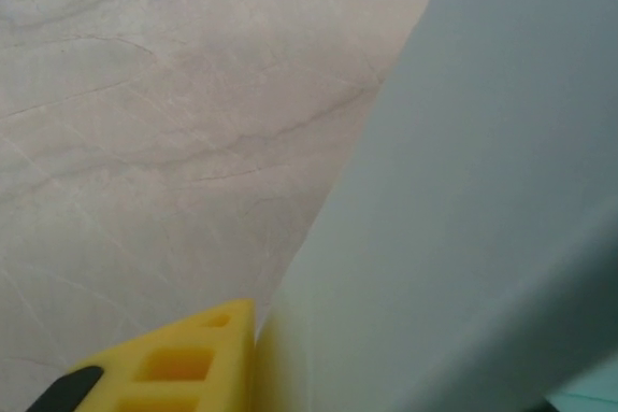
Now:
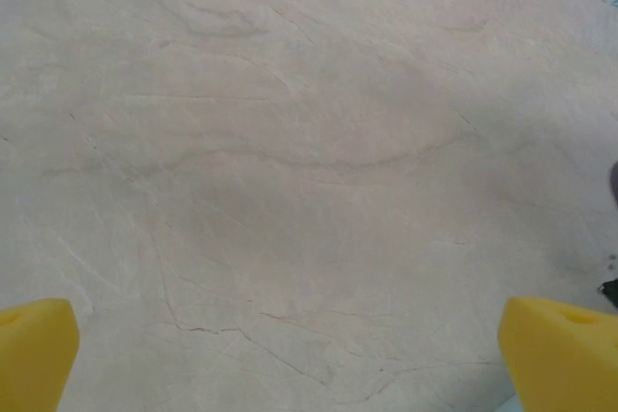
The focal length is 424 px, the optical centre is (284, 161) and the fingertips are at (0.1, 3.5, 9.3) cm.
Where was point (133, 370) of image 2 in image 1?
out of view
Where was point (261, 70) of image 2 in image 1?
[115, 44]
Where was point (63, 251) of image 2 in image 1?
out of view
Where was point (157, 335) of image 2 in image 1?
out of view
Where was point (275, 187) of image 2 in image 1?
[138, 210]
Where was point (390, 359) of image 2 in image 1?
out of view
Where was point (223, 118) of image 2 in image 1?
[56, 130]
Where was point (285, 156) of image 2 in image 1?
[152, 156]
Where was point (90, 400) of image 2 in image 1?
out of view
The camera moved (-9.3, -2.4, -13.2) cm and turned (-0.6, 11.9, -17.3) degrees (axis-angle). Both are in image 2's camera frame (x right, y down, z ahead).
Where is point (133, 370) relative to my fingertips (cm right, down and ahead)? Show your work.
In image 1: out of view, so can't triangulate
Estimated depth ≈ 22.6 cm
Right of the camera ≈ -8.1 cm
Down from the camera ≈ 11.3 cm
From the fingertips = (right, down, depth) - fingertips = (-8.1, 11.3, 22.6) - (0.1, 3.5, 9.3) = (-8.2, 7.8, 13.3) cm
Between the fingers? no
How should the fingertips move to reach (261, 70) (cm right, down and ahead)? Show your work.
In image 1: (115, 44)
Lens distortion: small
With the camera's turn undone = (115, 44) rotated by (0.6, -11.9, 17.3) degrees = (53, -37)
Parallax in x = 53 - 261 = -208 px
Pixels from centre = 53 - 284 = -231 px
Depth = (focal length · move right - pixels from centre · move ahead) / parallax = (424 · (-9.3) - (-231) · (-13.2)) / (-208) = (-3943.2 - 3049.2) / (-208) = -6992.4 / (-208) = 33.6 cm
Right of the camera = (x - centre x) · depth / focal length = (261 - 284) · 33.6 / 424 = -1.8 cm
Down from the camera = (y - centre y) · depth / focal length = (70 - 161) · 33.6 / 424 = -7.2 cm
From the fingertips = (right, down, depth) - fingertips = (-1.8, -7.2, 33.6) - (0.1, 3.5, 9.3) = (-1.9, -10.7, 24.3) cm
Between the fingers? no
